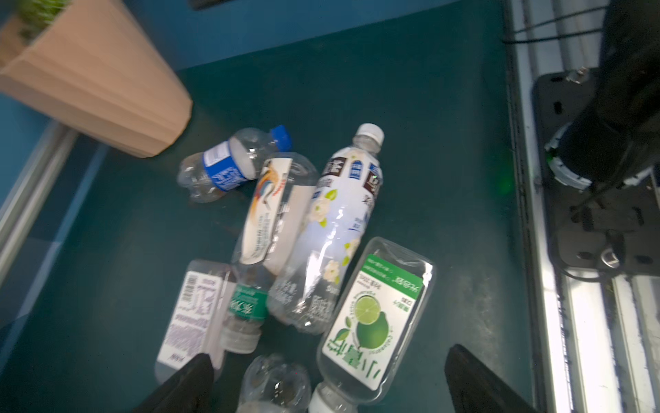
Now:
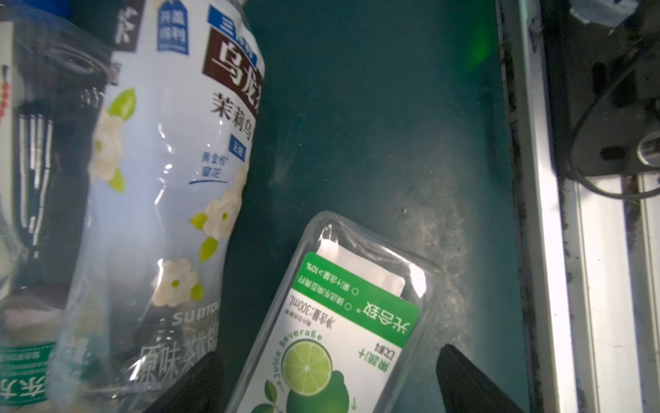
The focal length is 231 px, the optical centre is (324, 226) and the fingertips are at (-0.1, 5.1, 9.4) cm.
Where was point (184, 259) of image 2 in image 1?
[337, 261]
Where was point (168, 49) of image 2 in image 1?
[352, 177]
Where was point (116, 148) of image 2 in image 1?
[325, 210]
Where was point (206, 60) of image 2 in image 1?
[365, 182]
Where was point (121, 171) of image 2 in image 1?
[326, 219]
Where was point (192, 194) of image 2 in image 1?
[350, 233]
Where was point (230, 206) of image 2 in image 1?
[357, 243]
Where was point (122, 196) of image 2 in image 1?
[323, 229]
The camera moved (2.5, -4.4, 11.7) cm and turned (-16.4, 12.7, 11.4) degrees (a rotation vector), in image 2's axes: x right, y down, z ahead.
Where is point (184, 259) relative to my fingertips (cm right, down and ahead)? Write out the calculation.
Match in image 1: (337, 261)
Lens distortion: small
With the camera's turn undone = (337, 261) rotated by (16.4, -12.7, -11.4) degrees = (286, 196)
Parallax in x = 286 - 184 = 102 px
Pixels from centre = 286 - 324 = -38 px
Depth = (focal length × move right - pixels from centre × move ahead) / parallax = (231 × 2.5 - (-38) × 11.7) / 102 = (577.5 - (-444.6)) / 102 = 1022.1 / 102 = 10.0 cm
Right of the camera = (x - centre x) × depth / focal length = (184 - 324) × 10.0 / 231 = -6.1 cm
Down from the camera = (y - centre y) × depth / focal length = (259 - 226) × 10.0 / 231 = 1.4 cm
Offset = (right, down, depth) - fingertips = (-6.1, 1.4, 10.0) - (-0.1, 5.1, 9.4) = (-6.0, -3.7, 0.6) cm
If I closed now, would that point be between the fingertips? no
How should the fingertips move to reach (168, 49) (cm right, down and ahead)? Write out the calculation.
Match in image 1: (352, 177)
Lens distortion: small
With the camera's turn undone = (352, 177) rotated by (16.4, -12.7, -11.4) degrees = (282, 101)
Parallax in x = 282 - 168 = 114 px
Pixels from centre = 282 - 324 = -42 px
Depth = (focal length × move right - pixels from centre × move ahead) / parallax = (231 × 2.5 - (-42) × 11.7) / 114 = (577.5 - (-491.4)) / 114 = 1068.9 / 114 = 9.4 cm
Right of the camera ≈ -6.3 cm
Down from the camera ≈ -6.7 cm
Offset = (right, down, depth) - fingertips = (-6.3, -6.7, 9.4) - (-0.1, 5.1, 9.4) = (-6.2, -11.8, 0.0) cm
If I closed now, would that point be between the fingertips? no
